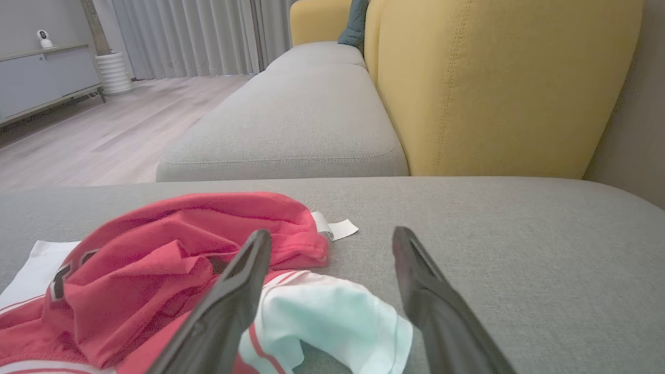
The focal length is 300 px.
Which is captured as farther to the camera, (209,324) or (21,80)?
(21,80)

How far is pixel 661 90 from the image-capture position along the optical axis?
1.406 feet

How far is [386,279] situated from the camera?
26.2 centimetres

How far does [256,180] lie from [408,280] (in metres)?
0.42

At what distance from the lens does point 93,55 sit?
2.84 meters

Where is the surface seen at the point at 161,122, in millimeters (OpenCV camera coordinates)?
(-1172, -439, 2075)

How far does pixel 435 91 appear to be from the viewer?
0.54m

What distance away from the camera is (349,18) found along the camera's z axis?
2288 millimetres

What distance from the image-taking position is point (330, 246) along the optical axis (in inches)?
11.89

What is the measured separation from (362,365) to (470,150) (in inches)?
18.06

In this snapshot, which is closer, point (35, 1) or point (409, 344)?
point (409, 344)

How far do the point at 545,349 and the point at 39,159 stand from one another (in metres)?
2.31

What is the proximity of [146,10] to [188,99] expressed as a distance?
5.223ft

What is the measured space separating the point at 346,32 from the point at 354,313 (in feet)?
8.02

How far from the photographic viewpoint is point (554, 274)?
26.3 cm

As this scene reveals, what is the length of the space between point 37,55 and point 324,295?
9.898 feet

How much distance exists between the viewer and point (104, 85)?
2.87 metres

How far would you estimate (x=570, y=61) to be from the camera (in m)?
0.46

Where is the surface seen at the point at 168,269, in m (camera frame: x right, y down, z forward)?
(-0.110, 0.055, 0.195)

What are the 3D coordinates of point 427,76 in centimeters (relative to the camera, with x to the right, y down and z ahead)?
(17.0, -19.5, 55.6)

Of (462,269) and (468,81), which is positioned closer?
(462,269)

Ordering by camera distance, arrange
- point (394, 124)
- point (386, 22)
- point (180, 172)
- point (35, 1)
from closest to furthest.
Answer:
point (180, 172) → point (394, 124) → point (386, 22) → point (35, 1)

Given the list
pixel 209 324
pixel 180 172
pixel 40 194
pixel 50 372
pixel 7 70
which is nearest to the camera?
pixel 209 324
